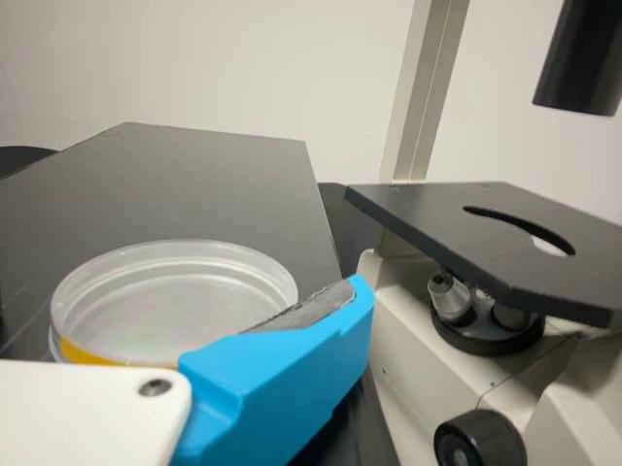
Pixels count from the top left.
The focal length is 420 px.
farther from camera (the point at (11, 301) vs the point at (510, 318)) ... The point at (510, 318).
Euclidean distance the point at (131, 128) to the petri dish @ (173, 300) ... 433 millimetres.
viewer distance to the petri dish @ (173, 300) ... 189 millimetres.
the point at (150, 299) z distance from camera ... 187 millimetres.
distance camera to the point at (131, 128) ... 552 millimetres.
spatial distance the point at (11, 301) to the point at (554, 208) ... 365 millimetres.
